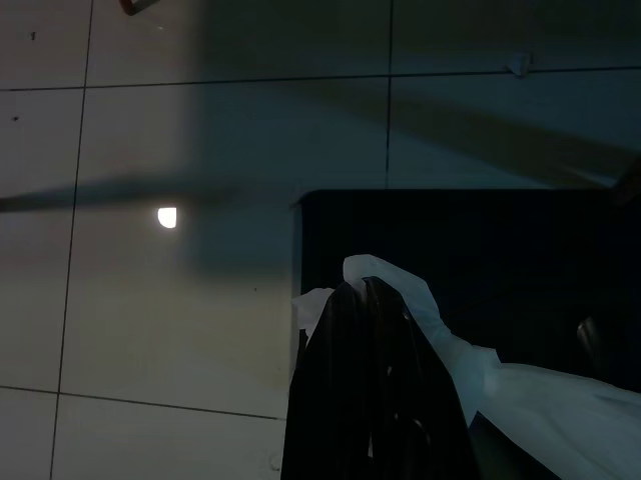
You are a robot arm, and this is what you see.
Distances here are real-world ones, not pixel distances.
Point x=46, y=396 from point x=213, y=345, distance?
approx. 34.6 cm
Judging from the image, how far is point x=54, y=34 from point x=541, y=67?
approx. 90.4 cm
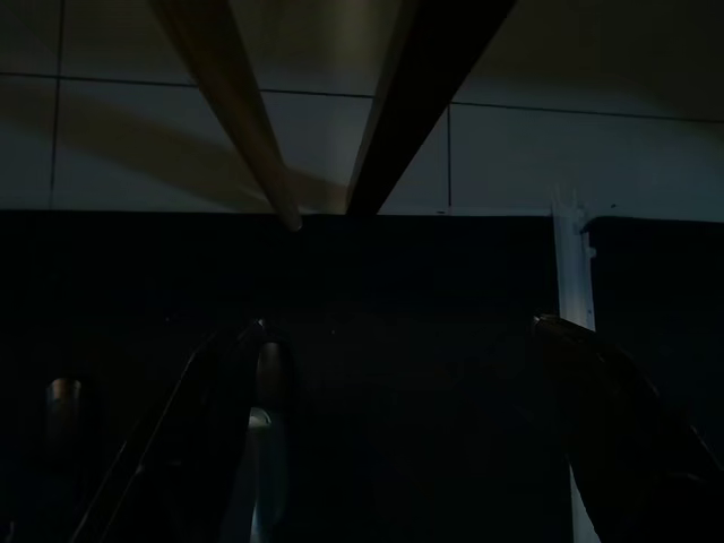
Point x=413, y=389 from point x=198, y=195, distance?
approx. 42.2 cm
Judging from the image, how far is point x=46, y=170 from point x=300, y=387?
approx. 47.8 cm
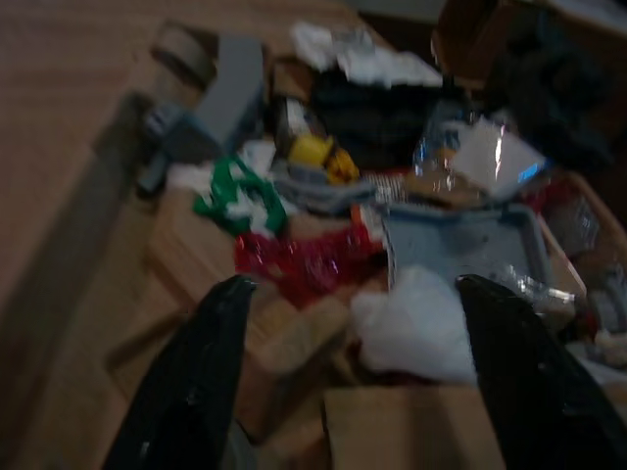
Point x=390, y=377 from point x=114, y=272, distance?
approx. 12.7 cm
Judging from the image, how far is point x=168, y=279 from point x=361, y=354?
approx. 8.8 cm
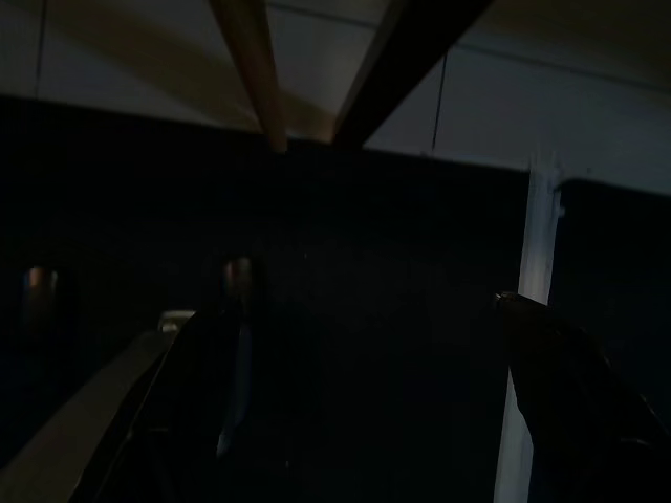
Point x=38, y=85 from point x=407, y=270, distance?
approx. 59.7 cm
Judging from the image, how far is point x=463, y=59 from point x=450, y=80?
approx. 4.3 cm
